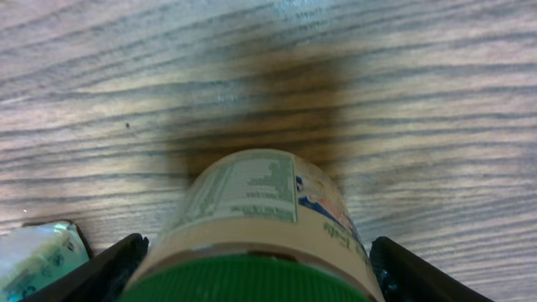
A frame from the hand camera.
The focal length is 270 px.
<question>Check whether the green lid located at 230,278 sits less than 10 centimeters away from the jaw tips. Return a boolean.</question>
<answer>true</answer>
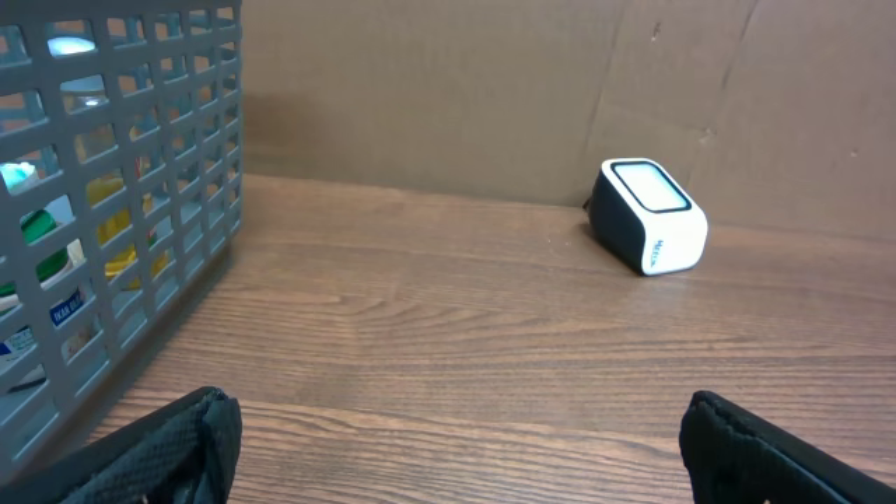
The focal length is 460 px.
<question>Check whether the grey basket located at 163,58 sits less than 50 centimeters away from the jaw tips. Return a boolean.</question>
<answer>true</answer>
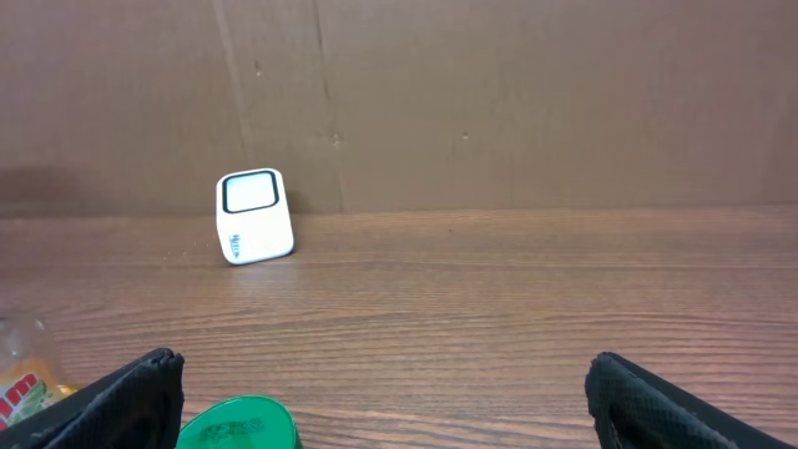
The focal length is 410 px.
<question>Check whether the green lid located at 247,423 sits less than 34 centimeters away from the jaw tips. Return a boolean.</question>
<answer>true</answer>
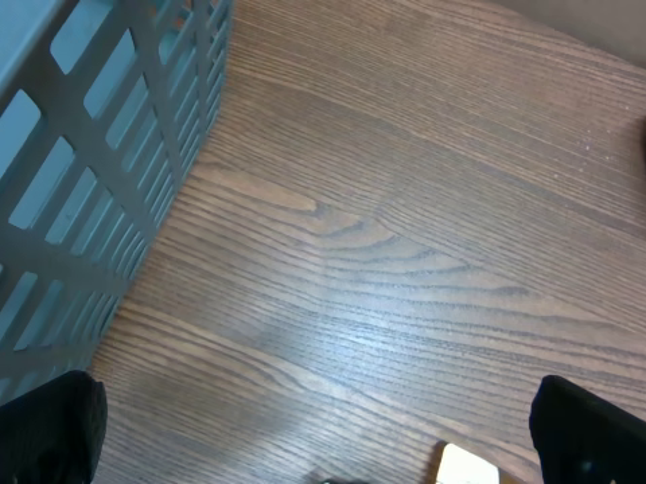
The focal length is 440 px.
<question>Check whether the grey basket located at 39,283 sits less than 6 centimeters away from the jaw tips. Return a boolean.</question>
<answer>false</answer>
